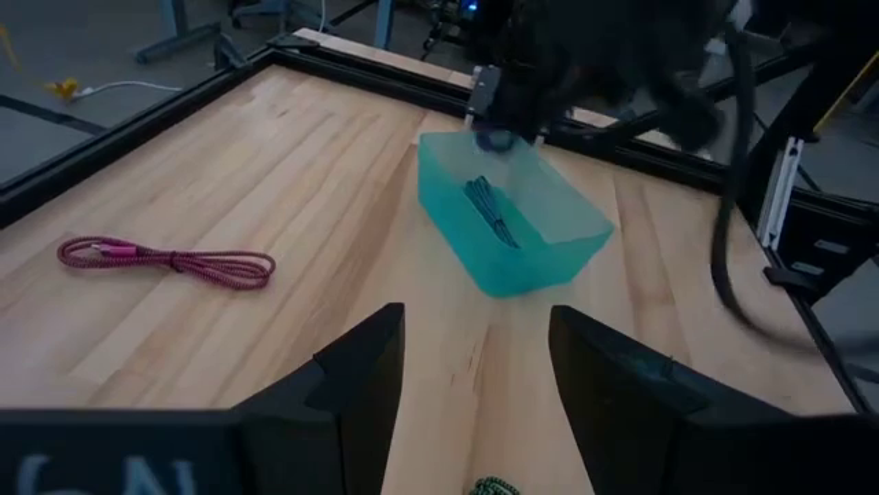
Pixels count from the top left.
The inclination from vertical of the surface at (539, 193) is 2°.
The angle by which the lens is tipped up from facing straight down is 50°.
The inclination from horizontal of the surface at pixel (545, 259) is 89°.
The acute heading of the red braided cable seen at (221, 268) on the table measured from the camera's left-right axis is 0°.
